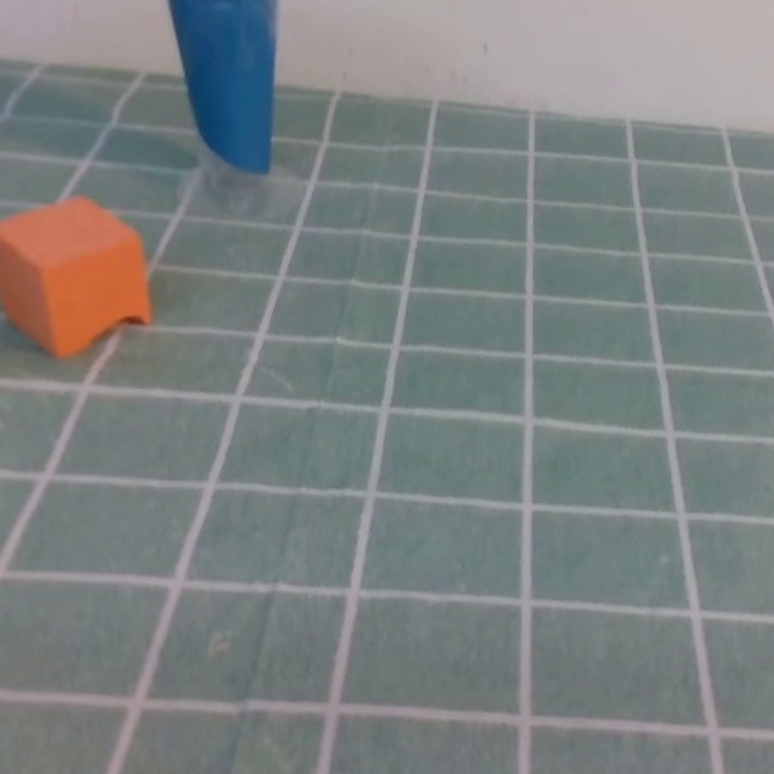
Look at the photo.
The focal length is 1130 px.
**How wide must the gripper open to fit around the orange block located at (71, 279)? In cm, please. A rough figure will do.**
5 centimetres

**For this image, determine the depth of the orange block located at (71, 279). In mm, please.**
354 millimetres

